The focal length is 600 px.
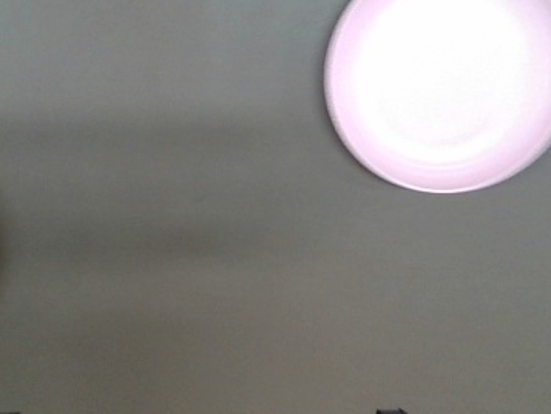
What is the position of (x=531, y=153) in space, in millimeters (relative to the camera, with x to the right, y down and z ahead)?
(211, -44, 504)

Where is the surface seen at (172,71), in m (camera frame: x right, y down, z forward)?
(-0.092, -0.120, 0.525)

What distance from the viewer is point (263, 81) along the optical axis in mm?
523

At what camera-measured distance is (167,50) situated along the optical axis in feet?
1.71

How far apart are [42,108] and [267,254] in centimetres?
24.9

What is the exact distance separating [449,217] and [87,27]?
36.5 cm

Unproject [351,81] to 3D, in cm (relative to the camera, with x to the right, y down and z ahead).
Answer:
(6.3, -10.6, 50.6)

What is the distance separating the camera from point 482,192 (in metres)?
0.54

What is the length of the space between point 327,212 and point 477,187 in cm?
13.0

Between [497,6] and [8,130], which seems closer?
[497,6]

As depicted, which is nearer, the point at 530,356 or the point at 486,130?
the point at 486,130

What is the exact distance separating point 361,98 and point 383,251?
0.466 feet

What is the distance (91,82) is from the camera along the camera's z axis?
0.53 m

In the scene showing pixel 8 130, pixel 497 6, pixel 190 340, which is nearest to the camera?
pixel 497 6

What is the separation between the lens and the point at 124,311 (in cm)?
58.7

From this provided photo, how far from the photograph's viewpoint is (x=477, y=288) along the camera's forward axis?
1.835 feet

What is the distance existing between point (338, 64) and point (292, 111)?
0.193 ft

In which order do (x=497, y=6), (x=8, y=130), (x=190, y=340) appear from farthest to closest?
(x=190, y=340) → (x=8, y=130) → (x=497, y=6)

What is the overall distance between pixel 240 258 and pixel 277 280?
0.04 meters

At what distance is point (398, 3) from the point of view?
1.609ft

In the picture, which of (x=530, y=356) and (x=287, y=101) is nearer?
(x=287, y=101)

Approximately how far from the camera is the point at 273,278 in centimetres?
56.9

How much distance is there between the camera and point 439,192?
1.768 ft
